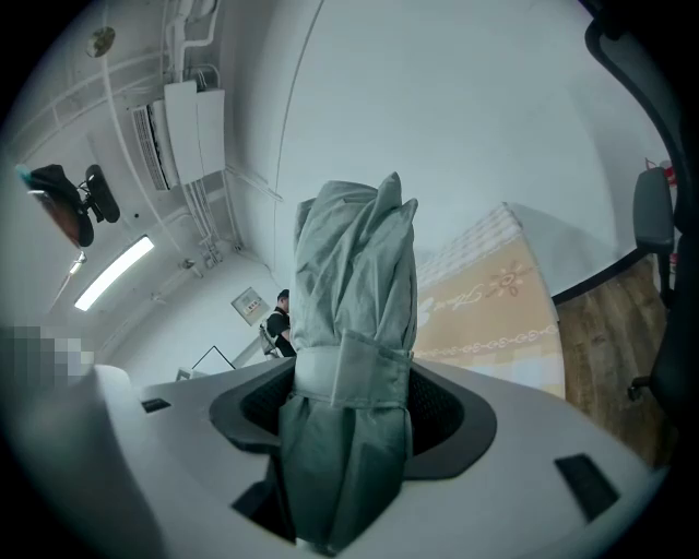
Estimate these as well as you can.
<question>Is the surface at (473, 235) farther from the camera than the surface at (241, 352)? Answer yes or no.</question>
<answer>no</answer>
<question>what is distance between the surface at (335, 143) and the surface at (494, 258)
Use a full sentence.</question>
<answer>The real-world distance between the surface at (335, 143) and the surface at (494, 258) is approximately 35.7 inches.</answer>
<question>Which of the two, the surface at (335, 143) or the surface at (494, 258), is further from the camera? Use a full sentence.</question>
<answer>Comparing how far the surface at (335, 143) and the surface at (494, 258) are from the camera, the farther is the surface at (335, 143).</answer>
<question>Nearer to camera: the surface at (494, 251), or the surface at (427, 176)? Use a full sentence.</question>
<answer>In the depth comparison of the surface at (494, 251) and the surface at (427, 176), the closer one is the surface at (494, 251).</answer>
